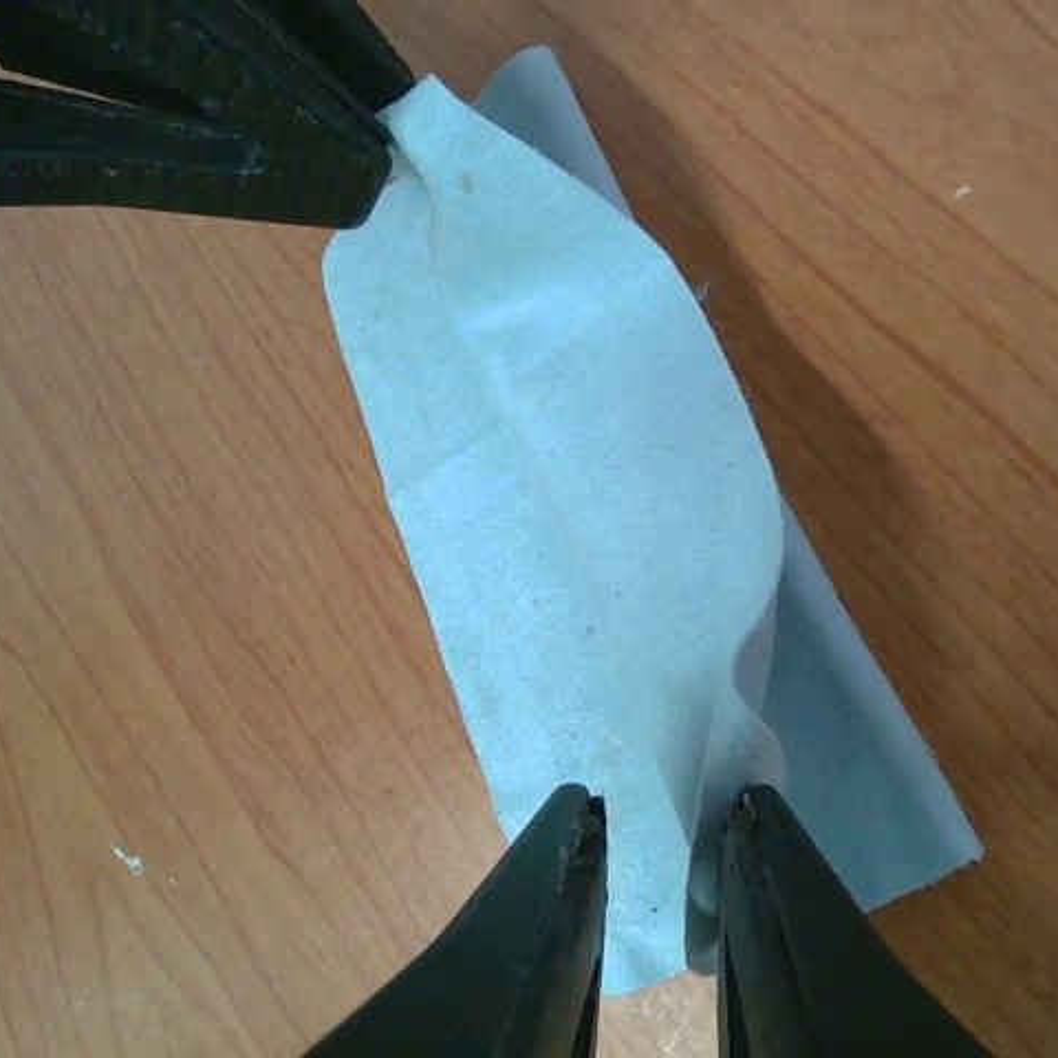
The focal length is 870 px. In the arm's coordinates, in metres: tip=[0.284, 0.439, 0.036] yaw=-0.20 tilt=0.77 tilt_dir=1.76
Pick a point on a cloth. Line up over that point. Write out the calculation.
Cloth: at (653, 649)
Spot straight below the gripper: (688, 812)
Gap right in the picture ≈ -0.007 m
Gap up in the picture ≈ 0.020 m
Picture right, in the arm's axes = (cos(yaw), sin(yaw)) = (cos(-0.20), sin(-0.20)) = (0.980, -0.199)
Picture up, in the arm's axes = (-sin(yaw), cos(yaw)) = (0.199, 0.980)
Move = gap right × picture right + gap up × picture up = -0.007 × (0.980, -0.199) + 0.020 × (0.199, 0.980) = (-0.003, 0.021) m
New position = tip + move = (0.284, 0.439) + (-0.003, 0.021) = (0.281, 0.460) m
Length of the move = √((-0.003)² + 0.021²) = 0.021 m
Lined up before moving (within 0.02 m)? 0.021 ≥ 0.02, so no
